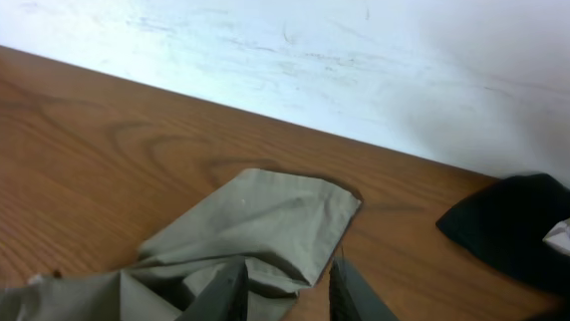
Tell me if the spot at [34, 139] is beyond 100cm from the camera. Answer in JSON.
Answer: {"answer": false}
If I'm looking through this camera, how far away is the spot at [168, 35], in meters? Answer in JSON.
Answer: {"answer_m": 0.417}
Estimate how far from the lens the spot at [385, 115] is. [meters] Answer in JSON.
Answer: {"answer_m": 0.370}
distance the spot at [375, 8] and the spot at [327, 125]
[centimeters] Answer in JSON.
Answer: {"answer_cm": 19.7}
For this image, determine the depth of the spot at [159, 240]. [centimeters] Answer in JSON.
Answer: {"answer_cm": 42.5}
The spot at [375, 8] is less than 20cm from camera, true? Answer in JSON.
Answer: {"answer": false}
